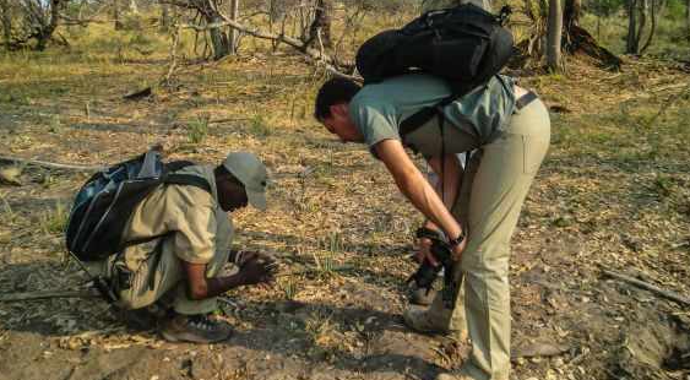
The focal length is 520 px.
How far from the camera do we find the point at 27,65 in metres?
9.70

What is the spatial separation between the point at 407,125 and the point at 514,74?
7.16m

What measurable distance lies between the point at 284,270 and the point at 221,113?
12.9 ft

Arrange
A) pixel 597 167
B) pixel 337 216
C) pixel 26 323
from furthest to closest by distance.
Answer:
pixel 597 167 → pixel 337 216 → pixel 26 323

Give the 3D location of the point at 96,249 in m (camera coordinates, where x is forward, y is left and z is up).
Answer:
(2.04, 0.97, -0.23)

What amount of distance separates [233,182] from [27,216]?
7.40 ft

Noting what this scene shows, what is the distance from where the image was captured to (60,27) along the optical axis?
1500 cm

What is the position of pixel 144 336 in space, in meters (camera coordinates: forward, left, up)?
(2.36, 0.91, -0.66)

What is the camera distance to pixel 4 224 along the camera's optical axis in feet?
11.5

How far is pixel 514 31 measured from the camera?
962 cm

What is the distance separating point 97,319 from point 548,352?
210cm

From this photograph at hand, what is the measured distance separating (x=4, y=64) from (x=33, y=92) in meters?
2.75

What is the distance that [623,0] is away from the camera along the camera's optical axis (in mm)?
20798

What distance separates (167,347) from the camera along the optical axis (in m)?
2.29

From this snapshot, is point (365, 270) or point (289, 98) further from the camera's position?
point (289, 98)

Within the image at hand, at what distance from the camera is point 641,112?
20.7ft

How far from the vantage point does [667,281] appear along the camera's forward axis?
2.86 metres

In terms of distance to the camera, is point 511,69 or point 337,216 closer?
point 337,216

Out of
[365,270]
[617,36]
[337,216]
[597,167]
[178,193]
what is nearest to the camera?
[178,193]

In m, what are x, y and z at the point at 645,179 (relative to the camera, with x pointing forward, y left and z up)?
(4.18, -2.40, 0.08)

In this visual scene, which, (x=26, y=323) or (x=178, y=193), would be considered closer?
(x=178, y=193)

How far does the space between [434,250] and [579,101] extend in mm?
5966

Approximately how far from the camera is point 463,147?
6.00 feet
